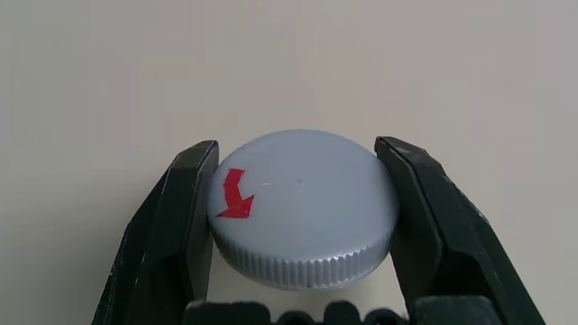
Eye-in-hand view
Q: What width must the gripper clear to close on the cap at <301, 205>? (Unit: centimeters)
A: 4.6
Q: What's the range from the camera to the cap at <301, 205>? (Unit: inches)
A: 3.8
